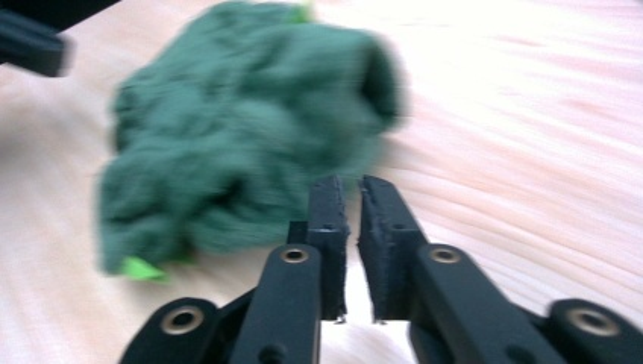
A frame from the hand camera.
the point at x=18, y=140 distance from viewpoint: 283 millimetres
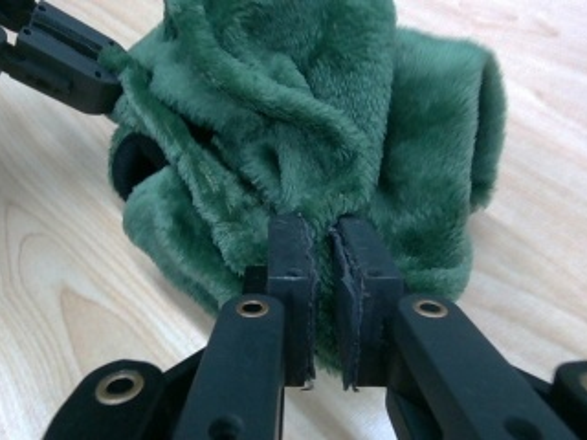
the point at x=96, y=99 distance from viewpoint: 163 millimetres
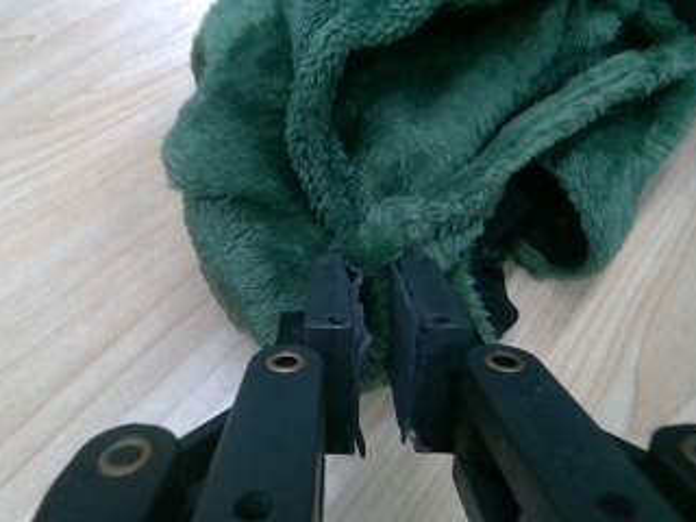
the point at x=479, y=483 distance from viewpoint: 67 millimetres
